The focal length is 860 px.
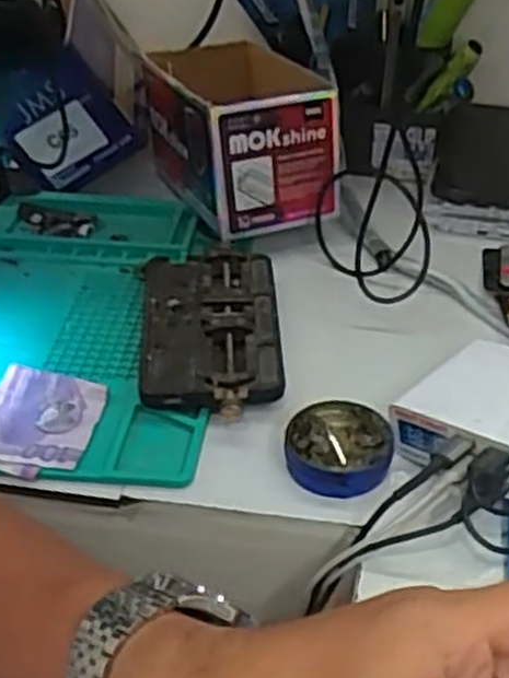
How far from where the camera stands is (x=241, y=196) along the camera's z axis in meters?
0.61

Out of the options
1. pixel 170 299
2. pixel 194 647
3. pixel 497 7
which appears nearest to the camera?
pixel 194 647

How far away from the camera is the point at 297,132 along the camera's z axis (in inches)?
23.90

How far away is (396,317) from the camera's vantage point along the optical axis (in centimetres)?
58.5

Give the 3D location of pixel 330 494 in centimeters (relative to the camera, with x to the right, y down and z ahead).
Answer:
(4.2, 8.7, 47.0)

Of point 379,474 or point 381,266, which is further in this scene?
point 381,266

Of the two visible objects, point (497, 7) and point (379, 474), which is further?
point (497, 7)

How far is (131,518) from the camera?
48.4 centimetres

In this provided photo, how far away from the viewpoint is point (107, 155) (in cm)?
70.4

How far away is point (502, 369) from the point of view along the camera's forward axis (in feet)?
1.59

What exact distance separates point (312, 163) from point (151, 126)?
171 millimetres

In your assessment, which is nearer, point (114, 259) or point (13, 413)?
point (13, 413)

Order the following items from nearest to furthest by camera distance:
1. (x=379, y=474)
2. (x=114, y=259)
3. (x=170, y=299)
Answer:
(x=379, y=474) < (x=170, y=299) < (x=114, y=259)

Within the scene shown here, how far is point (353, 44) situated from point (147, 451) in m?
0.40

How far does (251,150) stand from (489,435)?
272 mm

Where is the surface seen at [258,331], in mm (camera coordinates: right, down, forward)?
(4, -3, 551)

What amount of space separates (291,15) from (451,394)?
393mm

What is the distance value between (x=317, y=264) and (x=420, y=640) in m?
0.43

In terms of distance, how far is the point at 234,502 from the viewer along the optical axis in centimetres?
46.6

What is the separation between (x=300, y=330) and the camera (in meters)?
0.59

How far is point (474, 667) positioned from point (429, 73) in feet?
1.82

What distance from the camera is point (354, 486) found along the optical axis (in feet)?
1.53

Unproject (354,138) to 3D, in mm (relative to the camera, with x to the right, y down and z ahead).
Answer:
(84, -162, 727)
